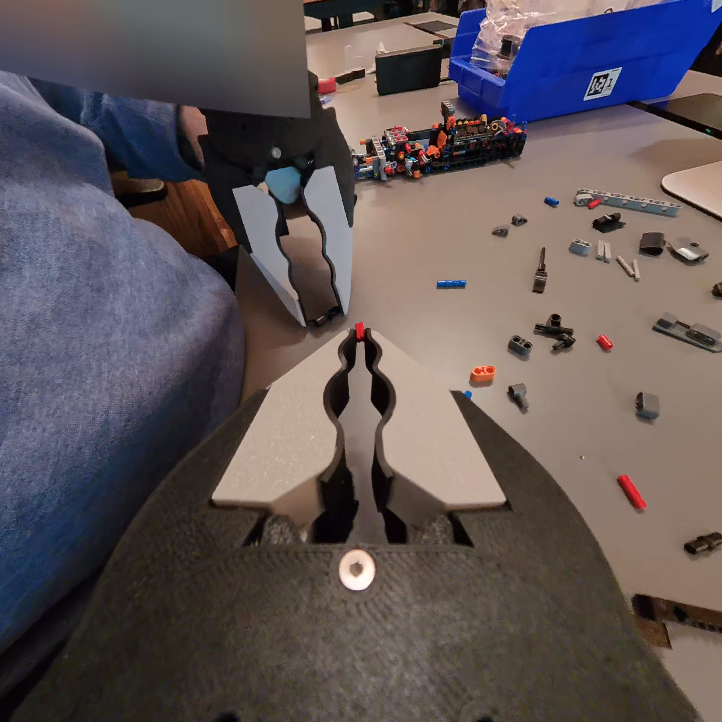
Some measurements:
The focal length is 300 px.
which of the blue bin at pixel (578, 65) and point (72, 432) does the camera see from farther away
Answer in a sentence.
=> Between point (72, 432) and the blue bin at pixel (578, 65), the one that lies farther from the camera is the blue bin at pixel (578, 65).
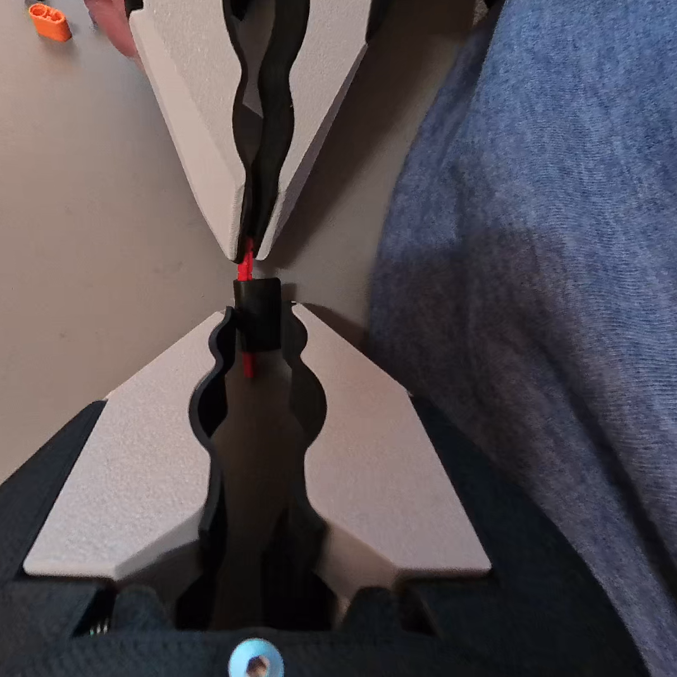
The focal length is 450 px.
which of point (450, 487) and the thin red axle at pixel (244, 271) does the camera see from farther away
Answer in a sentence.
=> Between the thin red axle at pixel (244, 271) and point (450, 487), the one that lies farther from the camera is the thin red axle at pixel (244, 271).
